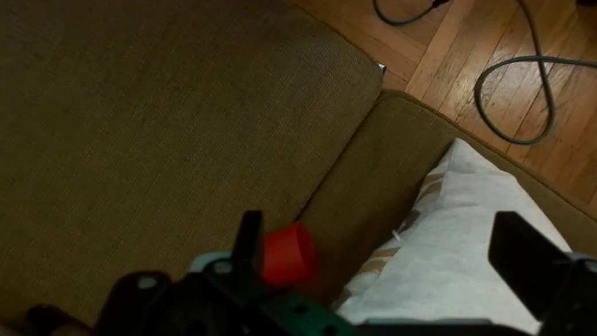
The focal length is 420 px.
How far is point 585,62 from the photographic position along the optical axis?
1053mm

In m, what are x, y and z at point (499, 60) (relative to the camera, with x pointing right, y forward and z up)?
(0.491, 1.045, 0.263)

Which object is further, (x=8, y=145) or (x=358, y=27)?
(x=358, y=27)

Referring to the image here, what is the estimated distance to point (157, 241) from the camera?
58.5cm

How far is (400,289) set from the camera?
414mm

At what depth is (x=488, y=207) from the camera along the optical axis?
1.669ft

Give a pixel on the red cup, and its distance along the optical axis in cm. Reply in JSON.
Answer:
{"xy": [288, 255], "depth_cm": 54.3}

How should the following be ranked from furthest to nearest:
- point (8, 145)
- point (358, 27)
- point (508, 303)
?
point (358, 27) → point (8, 145) → point (508, 303)

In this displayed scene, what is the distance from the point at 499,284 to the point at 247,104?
0.382 m

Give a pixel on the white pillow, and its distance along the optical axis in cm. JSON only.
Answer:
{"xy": [454, 250], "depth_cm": 45.4}

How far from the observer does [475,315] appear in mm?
397

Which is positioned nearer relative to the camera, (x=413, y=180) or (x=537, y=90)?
(x=413, y=180)

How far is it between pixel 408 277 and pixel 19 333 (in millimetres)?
537

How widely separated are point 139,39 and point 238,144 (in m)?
0.196

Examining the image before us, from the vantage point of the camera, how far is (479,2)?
1.038 metres

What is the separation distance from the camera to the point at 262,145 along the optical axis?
0.591 meters

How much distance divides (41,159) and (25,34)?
0.564 ft

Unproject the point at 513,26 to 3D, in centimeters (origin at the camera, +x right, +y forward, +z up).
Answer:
(52.3, 104.3, 34.5)

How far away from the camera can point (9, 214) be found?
22.79 inches
